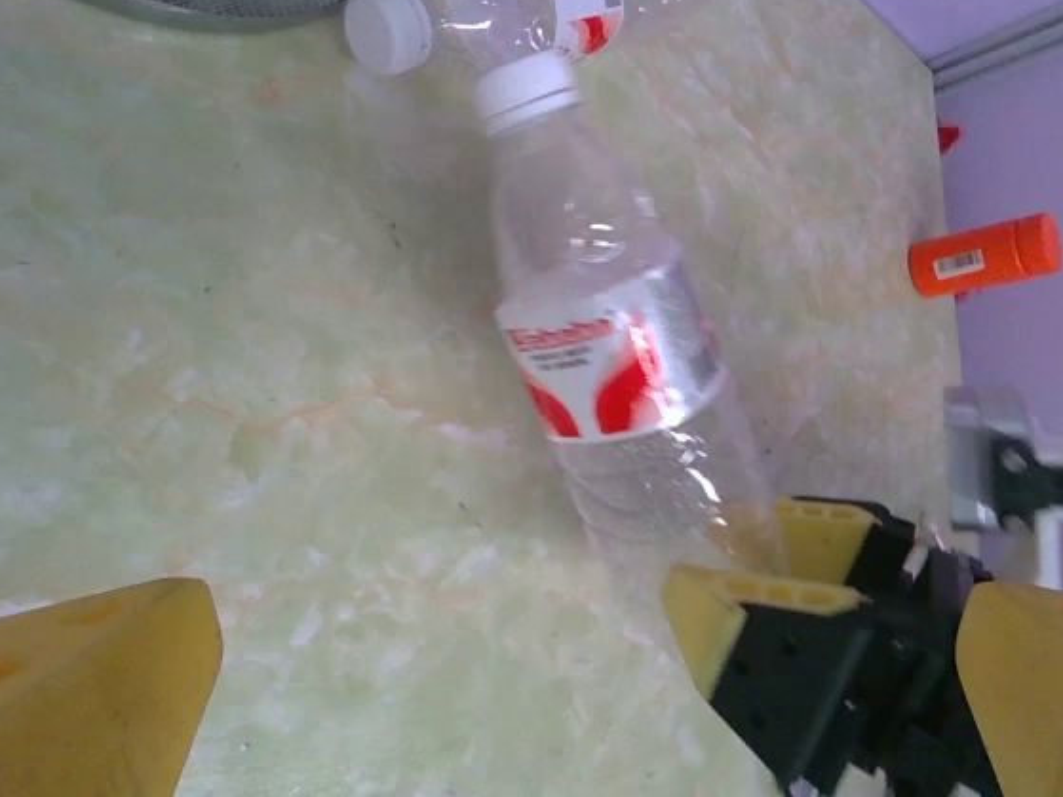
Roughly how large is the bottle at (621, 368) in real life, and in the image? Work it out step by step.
True size: about 18.0 cm
Opposite edges: (505, 67), (695, 560)
Size in pixels = sqrt((695 - 505)^2 + (560 - 67)^2) = 528 px
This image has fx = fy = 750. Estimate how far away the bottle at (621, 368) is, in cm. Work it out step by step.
Distance = focal length * true size / size in pixels = 750 * 18.0 / 528 = 25.6 cm
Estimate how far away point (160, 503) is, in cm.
23.4
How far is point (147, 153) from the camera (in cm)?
24.8
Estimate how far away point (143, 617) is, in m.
0.078
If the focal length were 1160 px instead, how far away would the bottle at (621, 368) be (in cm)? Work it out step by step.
Distance = focal length * true size / size in pixels = 1160 * 18.0 / 528 = 39.5 cm
